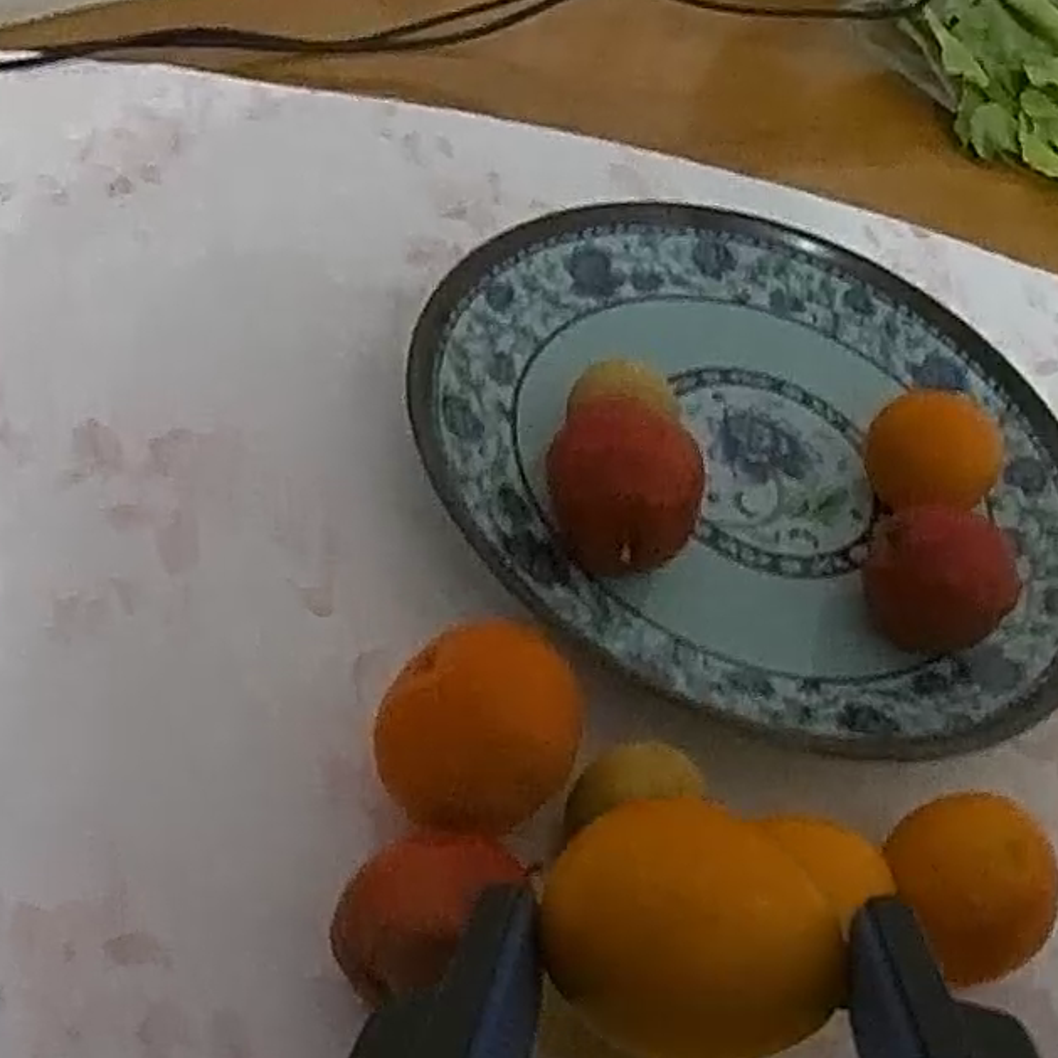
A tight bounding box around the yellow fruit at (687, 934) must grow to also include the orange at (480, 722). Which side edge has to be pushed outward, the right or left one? left
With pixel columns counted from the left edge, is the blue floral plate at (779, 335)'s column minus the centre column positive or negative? positive
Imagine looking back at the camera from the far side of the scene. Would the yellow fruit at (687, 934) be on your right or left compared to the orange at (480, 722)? left
